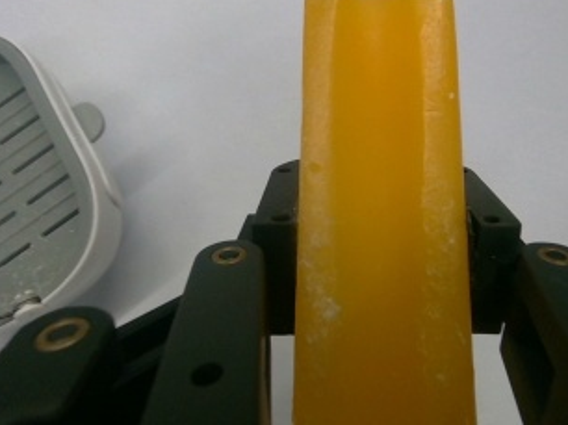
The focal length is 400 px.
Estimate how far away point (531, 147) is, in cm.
24.1
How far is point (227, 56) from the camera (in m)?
0.240
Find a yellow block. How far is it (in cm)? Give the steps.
Location: (383, 373)
Edges: (299, 202), (463, 202)
Span in the image = 463 - 299 = 164 px
True span ≈ 3.2 cm
Distance from the camera = focal length · true span / span in the image = 400 · 3.2 / 164 = 7.8 cm
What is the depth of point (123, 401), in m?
0.061
